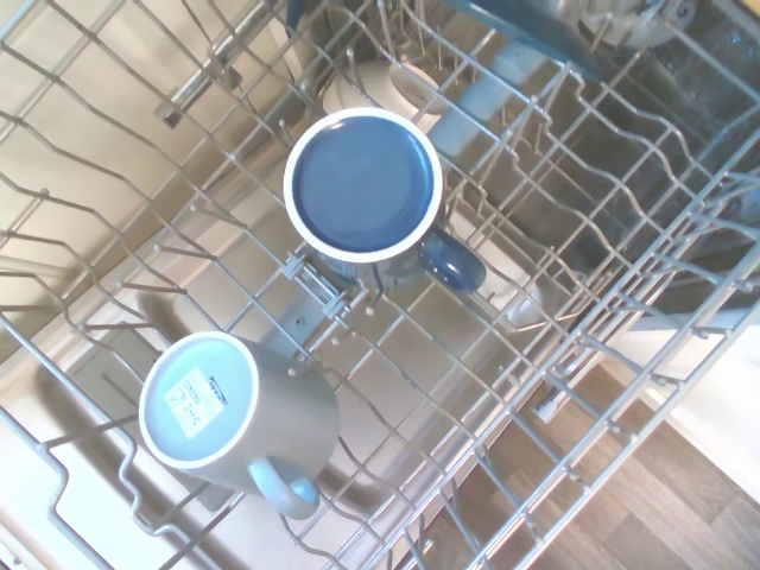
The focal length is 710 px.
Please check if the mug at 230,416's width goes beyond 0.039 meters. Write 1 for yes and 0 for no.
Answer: 1
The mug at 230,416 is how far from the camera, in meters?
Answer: About 0.377 meters
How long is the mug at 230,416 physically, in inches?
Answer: About 4.6 inches
